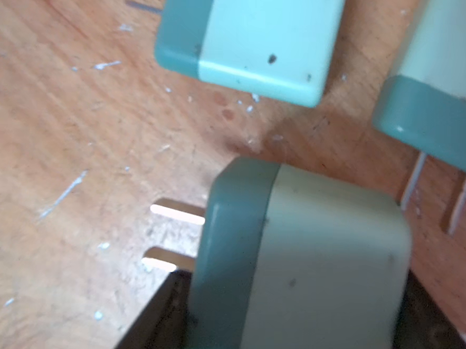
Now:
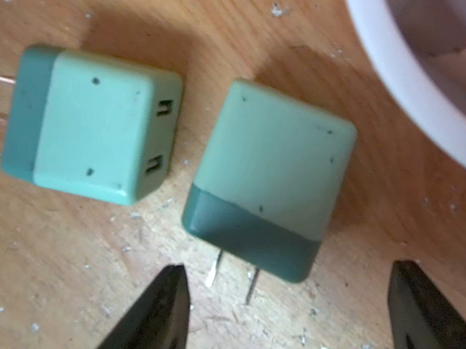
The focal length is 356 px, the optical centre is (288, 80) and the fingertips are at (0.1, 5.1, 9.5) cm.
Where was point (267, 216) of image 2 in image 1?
out of view
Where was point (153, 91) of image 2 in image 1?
out of view
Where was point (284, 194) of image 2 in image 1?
out of view
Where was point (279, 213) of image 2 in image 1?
out of view
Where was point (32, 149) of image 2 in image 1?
[199, 30]
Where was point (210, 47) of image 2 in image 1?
out of view
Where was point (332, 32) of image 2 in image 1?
out of view
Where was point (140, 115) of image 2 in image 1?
out of view
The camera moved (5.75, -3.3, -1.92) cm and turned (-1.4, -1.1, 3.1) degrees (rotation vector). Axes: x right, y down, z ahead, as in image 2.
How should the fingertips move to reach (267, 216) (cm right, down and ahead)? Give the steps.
In image 1: out of view, so can't triangulate
Depth: about 10.1 cm
Right of the camera: about -0.6 cm
Down from the camera: about 3.6 cm
From the fingertips = (right, down, depth) - fingertips = (-0.6, 3.6, 10.1) - (0.1, 5.1, 9.5) = (-0.7, -1.5, 0.6) cm
Between the fingers? maybe
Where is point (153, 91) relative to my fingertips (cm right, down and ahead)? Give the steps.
In image 1: out of view, so can't triangulate
Depth: about 10.9 cm
Right of the camera = (x - centre x) * depth / focal length = (153 - 288) * 10.9 / 356 = -4.1 cm
Down from the camera = (y - centre y) * depth / focal length = (91 - 80) * 10.9 / 356 = 0.3 cm
From the fingertips = (right, down, depth) - fingertips = (-4.1, 0.3, 10.9) - (0.1, 5.1, 9.5) = (-4.2, -4.8, 1.4) cm
Between the fingers? no
